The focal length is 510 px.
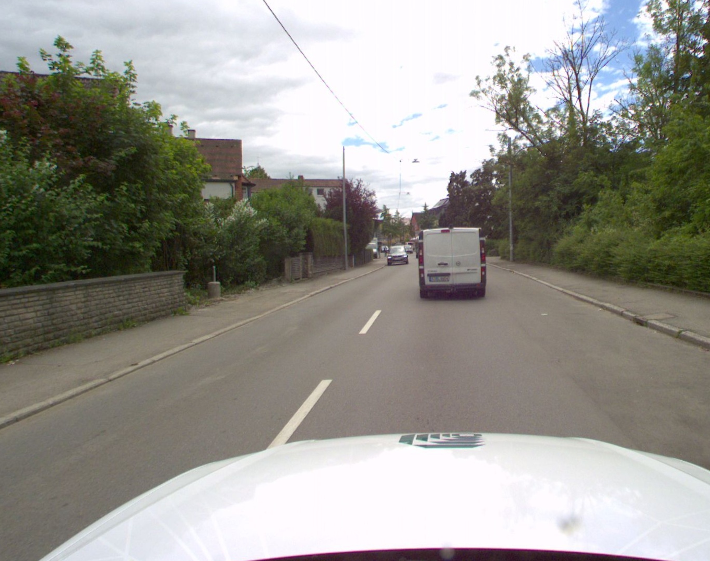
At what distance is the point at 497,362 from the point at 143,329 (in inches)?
300

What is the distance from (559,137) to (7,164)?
86.0ft

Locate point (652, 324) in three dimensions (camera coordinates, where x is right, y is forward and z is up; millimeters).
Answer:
(5510, 8679, -821)

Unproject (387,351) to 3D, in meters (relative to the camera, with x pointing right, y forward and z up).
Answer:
(0.53, 7.52, -1.02)

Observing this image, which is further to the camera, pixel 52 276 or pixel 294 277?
pixel 294 277

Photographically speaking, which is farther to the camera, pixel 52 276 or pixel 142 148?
pixel 142 148

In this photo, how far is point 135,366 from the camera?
25.9 ft

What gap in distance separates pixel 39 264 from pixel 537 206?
70.7ft

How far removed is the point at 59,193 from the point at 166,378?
6.11 m

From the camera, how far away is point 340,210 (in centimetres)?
3812

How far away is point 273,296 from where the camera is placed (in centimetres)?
1748

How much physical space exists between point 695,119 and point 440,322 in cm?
1078

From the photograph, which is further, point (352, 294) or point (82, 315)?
point (352, 294)

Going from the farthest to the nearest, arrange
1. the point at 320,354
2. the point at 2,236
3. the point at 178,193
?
the point at 178,193, the point at 2,236, the point at 320,354

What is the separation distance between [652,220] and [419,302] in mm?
8076

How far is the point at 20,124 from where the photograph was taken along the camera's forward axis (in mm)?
9983

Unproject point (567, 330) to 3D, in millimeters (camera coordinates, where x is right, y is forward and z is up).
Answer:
(3762, 8482, -870)

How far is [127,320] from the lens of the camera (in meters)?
10.7

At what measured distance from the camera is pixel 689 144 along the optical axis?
11511 millimetres

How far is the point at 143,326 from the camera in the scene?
436 inches

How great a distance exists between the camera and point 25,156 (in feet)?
30.5

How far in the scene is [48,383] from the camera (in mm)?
7068

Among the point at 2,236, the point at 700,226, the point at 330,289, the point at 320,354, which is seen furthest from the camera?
the point at 330,289
